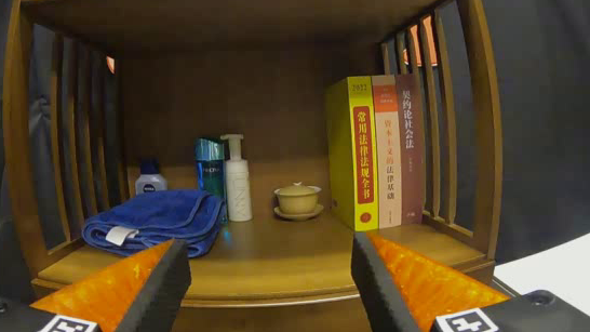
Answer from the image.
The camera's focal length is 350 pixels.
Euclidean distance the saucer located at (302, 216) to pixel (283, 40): 14.9 in
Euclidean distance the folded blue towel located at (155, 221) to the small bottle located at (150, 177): 7.4 in
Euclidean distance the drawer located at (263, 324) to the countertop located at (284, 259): 5.0 in
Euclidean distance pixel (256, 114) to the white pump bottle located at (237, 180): 6.3 in
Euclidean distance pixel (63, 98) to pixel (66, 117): 1.3 in
